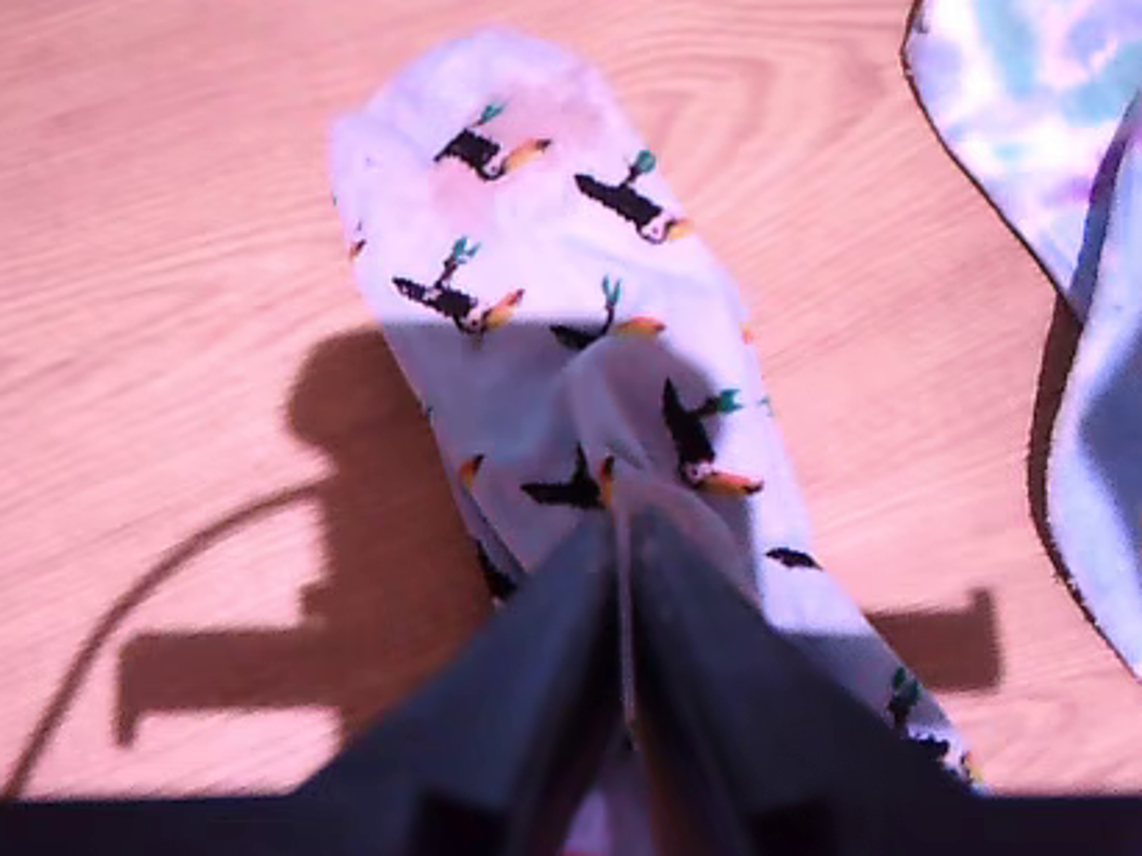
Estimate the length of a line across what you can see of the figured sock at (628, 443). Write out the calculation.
True span: about 7.3 cm
Edge pixels: (465, 524), (759, 379)
Apparent span = sqrt((759 - 465)^2 + (524 - 379)^2) = 328 px
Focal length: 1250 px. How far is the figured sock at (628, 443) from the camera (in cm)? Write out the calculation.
Distance from the camera = focal length * true span / apparent span = 1250 * 7.3 / 328 = 27.8 cm
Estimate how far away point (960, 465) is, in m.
0.30
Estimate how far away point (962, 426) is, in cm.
30.4
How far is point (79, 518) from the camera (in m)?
0.30
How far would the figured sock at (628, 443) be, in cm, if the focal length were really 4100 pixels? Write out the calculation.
Distance from the camera = focal length * true span / apparent span = 4100 * 7.3 / 328 = 91.2 cm
